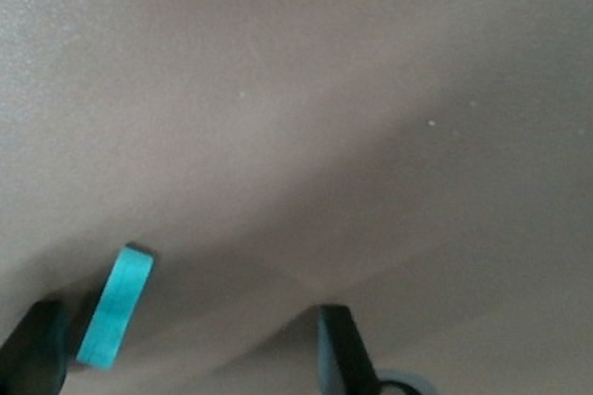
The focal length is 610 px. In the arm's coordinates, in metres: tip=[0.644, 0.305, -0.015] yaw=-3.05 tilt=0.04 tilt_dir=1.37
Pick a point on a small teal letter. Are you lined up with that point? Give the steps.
Small teal letter: pixel (116, 309)
Going straight down, the gripper lands at: (196, 331)
Offset right in the picture ≈ -0.016 m
Offset up in the picture ≈ 0.018 m
Picture right, in the arm's axes = (cos(yaw), sin(yaw)) = (cos(-3.05), sin(-3.05)) = (-0.996, -0.091)
Picture up, in the arm's axes = (-sin(yaw), cos(yaw)) = (0.091, -0.996)
Move = offset right · picture right + offset up · picture up = -0.016 · (-0.996, -0.091) + 0.018 · (0.091, -0.996) = (0.018, -0.016) m
Goal = tip + move = (0.644, 0.305) + (0.018, -0.016) = (0.662, 0.289) m
Length of the move = √(0.018² + (-0.016)²) = 0.024 m
Lined up (within 0.02 m)? 0.024 ≥ 0.02, so no
